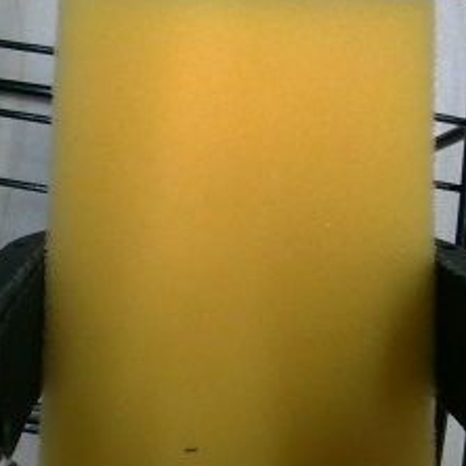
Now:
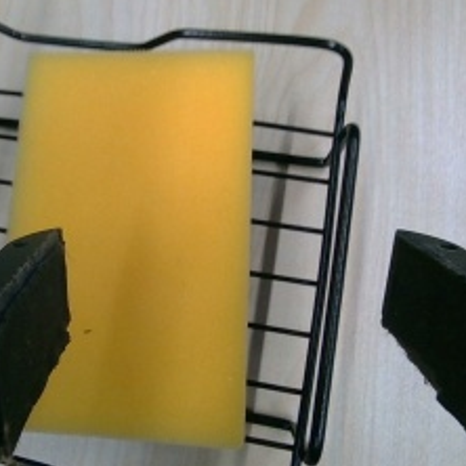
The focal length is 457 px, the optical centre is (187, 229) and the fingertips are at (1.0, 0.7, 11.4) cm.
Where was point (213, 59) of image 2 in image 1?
[364, 7]
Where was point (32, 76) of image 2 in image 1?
[65, 17]
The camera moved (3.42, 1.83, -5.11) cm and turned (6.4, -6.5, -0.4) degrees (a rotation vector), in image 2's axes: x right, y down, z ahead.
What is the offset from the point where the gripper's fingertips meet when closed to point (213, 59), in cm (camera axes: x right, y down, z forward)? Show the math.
Match in image 1: (364, 7)
Lens distortion: small
Without the rotation = (364, 7) rotated by (-6.4, 6.5, 0.4) degrees = (418, 59)
Disparity in x = 418 - 213 = 205 px
Pixels from centre = 418 - 187 = 231 px
Depth = (focal length * move right - pixels from centre * move ahead) / disparity = (457 * 3.42 - 231 * (-5.11)) / 205 = (1562.94 - (-1180.41)) / 205 = 2743.35 / 205 = 13.4 cm
Right of the camera = (x - centre x) * depth / focal length = (213 - 187) * 13.4 / 457 = 0.8 cm
Down from the camera = (y - centre y) * depth / focal length = (59 - 229) * 13.4 / 457 = -5.0 cm
Offset = (right, down, depth) - fingertips = (0.8, -5.0, 13.4) - (1.0, 0.7, 11.4) = (-0.2, -5.7, 2.0) cm
Between the fingers? no
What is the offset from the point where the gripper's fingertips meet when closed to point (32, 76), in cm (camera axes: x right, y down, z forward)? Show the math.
Match in image 1: (65, 17)
Lens distortion: small
Without the rotation = (65, 17) rotated by (-6.4, 6.5, 0.4) degrees = (124, 80)
Disparity in x = 124 - 32 = 92 px
Pixels from centre = 124 - 187 = -63 px
Depth = (focal length * move right - pixels from centre * move ahead) / disparity = (457 * 3.42 - (-63) * (-5.11)) / 92 = (1562.94 - 321.93) / 92 = 1241.01 / 92 = 13.5 cm
Right of the camera = (x - centre x) * depth / focal length = (32 - 187) * 13.5 / 457 = -4.6 cm
Down from the camera = (y - centre y) * depth / focal length = (76 - 229) * 13.5 / 457 = -4.5 cm
Offset = (right, down, depth) - fingertips = (-4.6, -4.5, 13.5) - (1.0, 0.7, 11.4) = (-5.6, -5.2, 2.1) cm
Between the fingers? no
